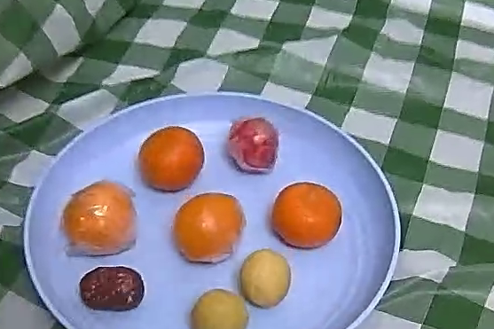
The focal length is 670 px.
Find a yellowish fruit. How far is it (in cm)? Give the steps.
Position in the image: (267, 270)
Edges: (265, 249), (265, 307)
Apparent size = 307 - 249 = 58 px
Actual size: about 2.9 cm
Distance from the camera = focal length * actual size / apparent size = 670 * 2.9 / 58 = 33.5 cm
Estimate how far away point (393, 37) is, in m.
0.48
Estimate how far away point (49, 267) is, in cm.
34.3
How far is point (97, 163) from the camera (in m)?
0.40
